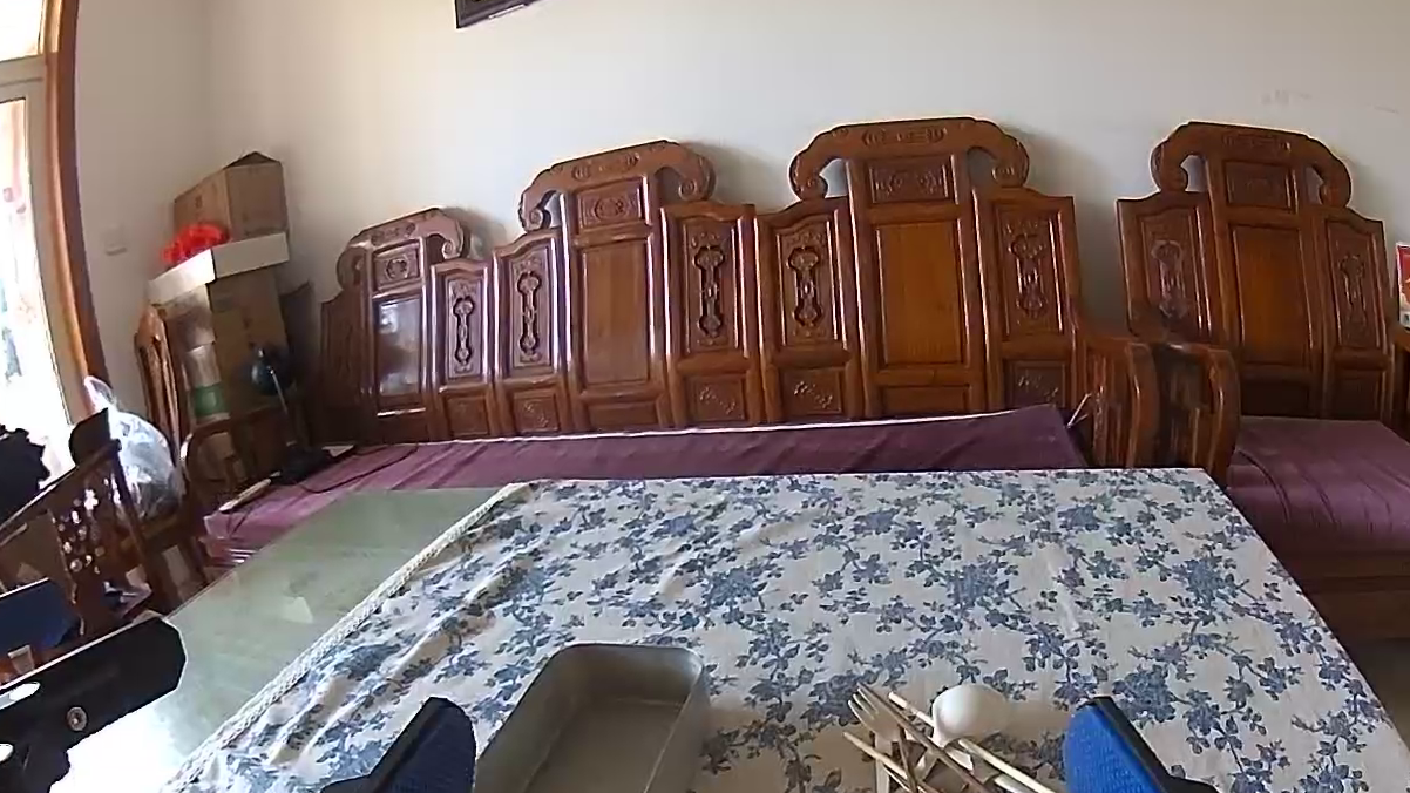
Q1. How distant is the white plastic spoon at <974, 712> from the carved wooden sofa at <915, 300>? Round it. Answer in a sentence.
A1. The Euclidean distance from the carved wooden sofa at <915, 300> to the white plastic spoon at <974, 712> measures 119 centimeters.

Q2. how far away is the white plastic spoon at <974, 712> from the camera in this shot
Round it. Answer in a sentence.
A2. The camera's distance to the white plastic spoon at <974, 712> comes out to 44 centimeters.

